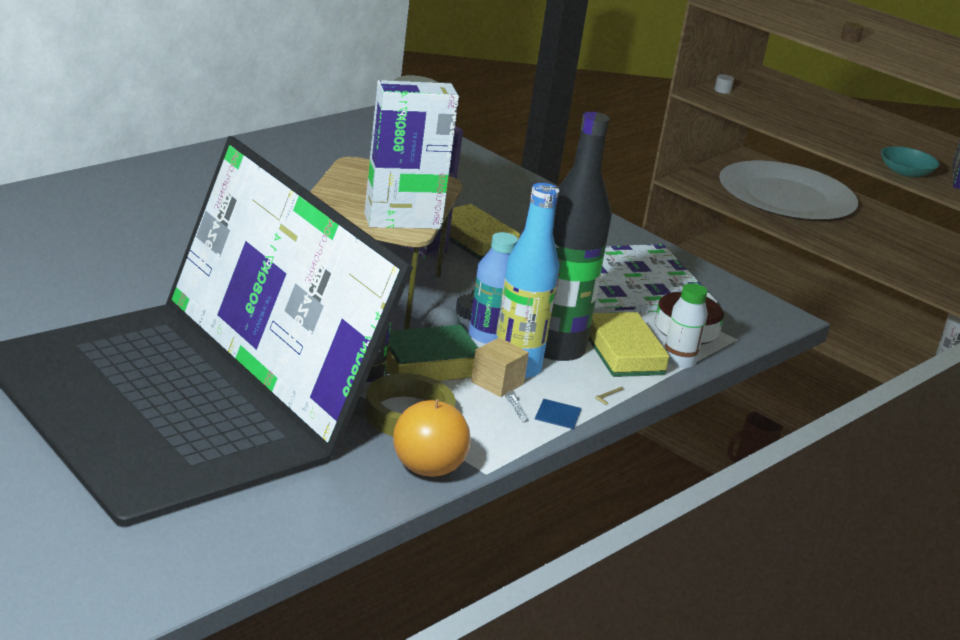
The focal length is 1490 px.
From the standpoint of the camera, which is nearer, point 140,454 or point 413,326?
point 140,454

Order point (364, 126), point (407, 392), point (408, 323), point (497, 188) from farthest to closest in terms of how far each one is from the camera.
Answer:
point (364, 126) > point (497, 188) > point (408, 323) > point (407, 392)

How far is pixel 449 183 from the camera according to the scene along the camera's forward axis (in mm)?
1886

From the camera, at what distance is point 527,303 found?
5.585ft

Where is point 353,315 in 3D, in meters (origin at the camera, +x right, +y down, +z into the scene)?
(-0.131, -0.005, 1.536)

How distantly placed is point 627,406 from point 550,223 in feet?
0.768

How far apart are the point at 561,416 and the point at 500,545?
100.8 centimetres

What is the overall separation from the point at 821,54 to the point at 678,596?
13.465ft

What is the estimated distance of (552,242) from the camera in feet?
5.541

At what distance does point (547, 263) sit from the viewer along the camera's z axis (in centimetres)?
168.6

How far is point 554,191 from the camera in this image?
1.662 m

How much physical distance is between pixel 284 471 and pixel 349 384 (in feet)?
0.362

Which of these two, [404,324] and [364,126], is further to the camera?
[364,126]

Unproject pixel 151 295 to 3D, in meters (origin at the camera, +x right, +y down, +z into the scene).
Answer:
(-0.400, -0.030, 1.809)

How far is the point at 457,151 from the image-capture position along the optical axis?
194.1 cm

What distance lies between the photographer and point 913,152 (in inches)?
101.17

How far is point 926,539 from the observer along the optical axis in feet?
5.232
